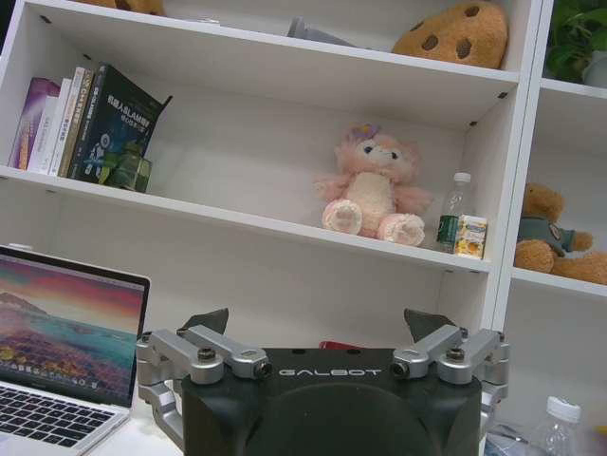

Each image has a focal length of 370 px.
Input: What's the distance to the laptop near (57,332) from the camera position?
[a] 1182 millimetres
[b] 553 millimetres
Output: b
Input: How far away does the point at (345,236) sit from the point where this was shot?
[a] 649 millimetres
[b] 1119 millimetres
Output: a
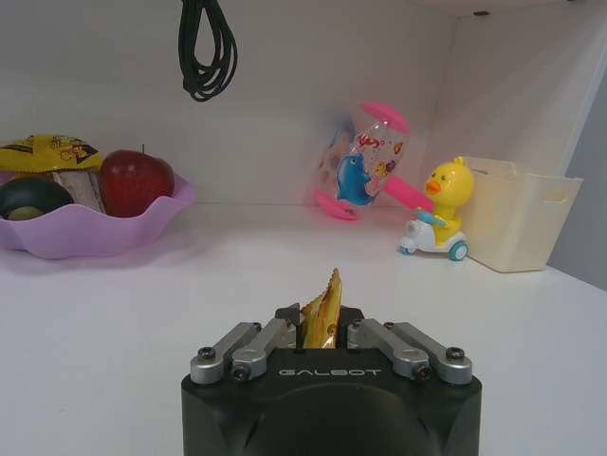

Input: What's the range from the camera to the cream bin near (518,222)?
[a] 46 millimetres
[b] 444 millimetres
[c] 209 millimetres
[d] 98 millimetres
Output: b
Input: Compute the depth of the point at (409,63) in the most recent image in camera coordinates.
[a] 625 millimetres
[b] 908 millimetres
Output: a
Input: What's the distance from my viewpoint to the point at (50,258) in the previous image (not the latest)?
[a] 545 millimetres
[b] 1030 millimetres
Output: a
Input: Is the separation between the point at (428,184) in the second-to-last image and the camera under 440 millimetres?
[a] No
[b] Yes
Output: a
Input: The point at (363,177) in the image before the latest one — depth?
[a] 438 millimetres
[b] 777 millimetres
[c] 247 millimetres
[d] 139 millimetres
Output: b
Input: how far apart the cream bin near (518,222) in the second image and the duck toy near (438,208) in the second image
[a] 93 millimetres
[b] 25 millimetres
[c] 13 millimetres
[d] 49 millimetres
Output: a
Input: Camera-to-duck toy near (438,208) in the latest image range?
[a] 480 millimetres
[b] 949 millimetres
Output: a
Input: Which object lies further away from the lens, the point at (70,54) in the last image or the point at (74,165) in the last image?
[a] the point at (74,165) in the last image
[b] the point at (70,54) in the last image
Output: b
